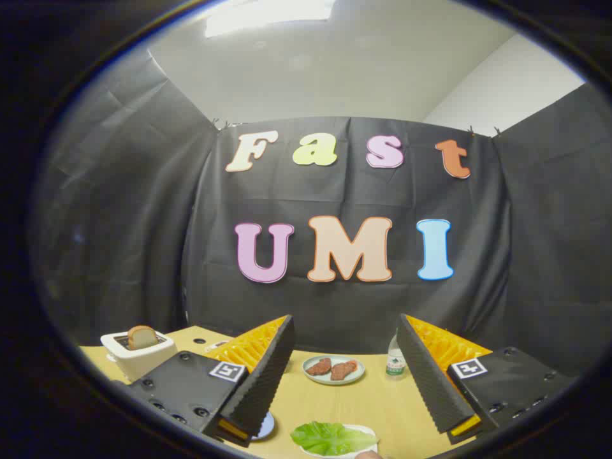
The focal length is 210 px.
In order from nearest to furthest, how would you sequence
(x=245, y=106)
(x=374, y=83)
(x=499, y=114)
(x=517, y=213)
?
(x=517, y=213) → (x=499, y=114) → (x=374, y=83) → (x=245, y=106)

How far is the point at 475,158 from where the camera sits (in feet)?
2.502

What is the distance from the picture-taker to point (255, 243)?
962mm

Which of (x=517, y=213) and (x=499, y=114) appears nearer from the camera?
(x=517, y=213)

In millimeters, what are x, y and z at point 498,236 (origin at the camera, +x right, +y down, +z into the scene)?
(864, 25, 653)

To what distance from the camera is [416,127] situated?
2.974 ft

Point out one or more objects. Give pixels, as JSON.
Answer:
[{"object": "greens", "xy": [331, 437]}]

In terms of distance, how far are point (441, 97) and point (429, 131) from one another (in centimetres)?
133.0

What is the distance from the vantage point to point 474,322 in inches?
23.76

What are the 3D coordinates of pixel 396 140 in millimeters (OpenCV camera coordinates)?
(435, -533, 910)

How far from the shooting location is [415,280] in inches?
29.33

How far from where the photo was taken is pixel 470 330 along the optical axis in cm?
60.4

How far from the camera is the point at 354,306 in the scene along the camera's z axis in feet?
2.589

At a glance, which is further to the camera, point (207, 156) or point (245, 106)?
point (245, 106)

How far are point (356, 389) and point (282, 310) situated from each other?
1.714 ft

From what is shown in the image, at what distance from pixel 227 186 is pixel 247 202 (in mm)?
187

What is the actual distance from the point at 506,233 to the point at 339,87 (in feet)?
6.730

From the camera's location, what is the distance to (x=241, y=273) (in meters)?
0.942
